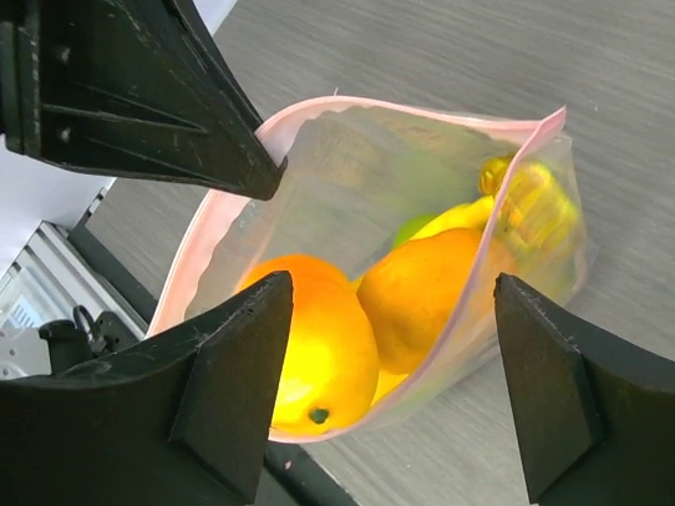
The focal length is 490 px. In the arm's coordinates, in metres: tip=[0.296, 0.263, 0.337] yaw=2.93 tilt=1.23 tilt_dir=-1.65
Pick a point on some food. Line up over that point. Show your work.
Food: at (330, 368)
Going straight down, the gripper lands at: (452, 317)
Gap right in the image ≈ -0.034 m
Gap up in the image ≈ -0.023 m
Image right, in the arm's axes = (cos(yaw), sin(yaw)) = (cos(2.93), sin(2.93)) = (-0.978, 0.210)
Image up, in the arm's axes = (-sin(yaw), cos(yaw)) = (-0.210, -0.978)
Move = gap right × image right + gap up × image up = -0.034 × (-0.978, 0.210) + (-0.023) × (-0.210, -0.978) = (0.038, 0.015) m
Target = tip + move = (0.296, 0.263) + (0.038, 0.015) = (0.334, 0.278) m
Distance to move = √(0.038² + 0.015²) = 0.041 m
Lined up before moving (within 0.02 m)? 0.041 ≥ 0.02, so no
